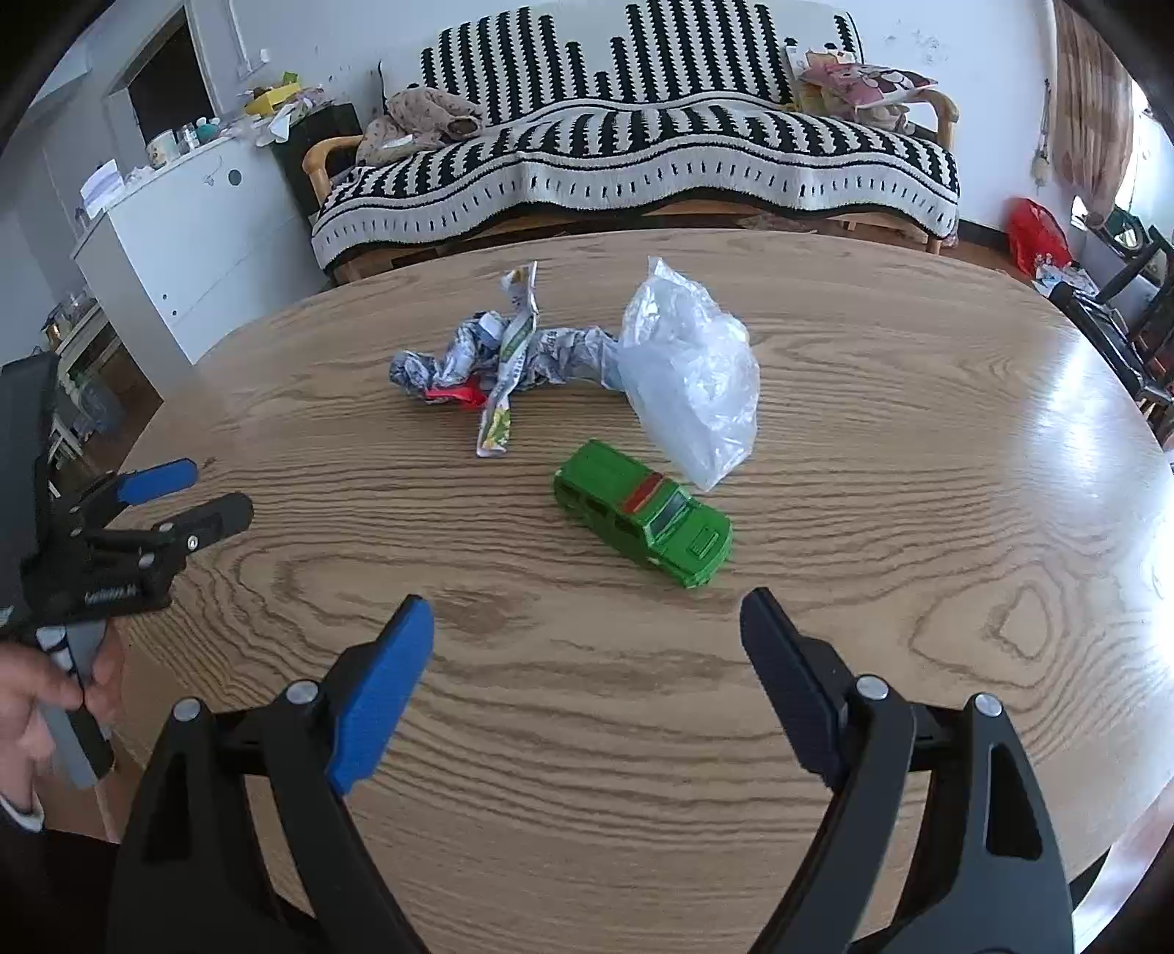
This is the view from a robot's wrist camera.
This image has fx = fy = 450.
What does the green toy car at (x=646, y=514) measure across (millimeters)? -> Approx. 37 mm.
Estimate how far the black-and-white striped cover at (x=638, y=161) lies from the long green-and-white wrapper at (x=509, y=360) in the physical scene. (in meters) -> Approx. 0.806 m.
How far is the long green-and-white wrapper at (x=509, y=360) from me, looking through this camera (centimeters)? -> Approx. 23.5 cm.
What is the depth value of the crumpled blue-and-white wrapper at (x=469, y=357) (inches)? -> Approx. 9.7 in.
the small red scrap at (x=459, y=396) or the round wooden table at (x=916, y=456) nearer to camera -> The round wooden table.
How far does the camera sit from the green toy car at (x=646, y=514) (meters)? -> Approx. 0.171 m.
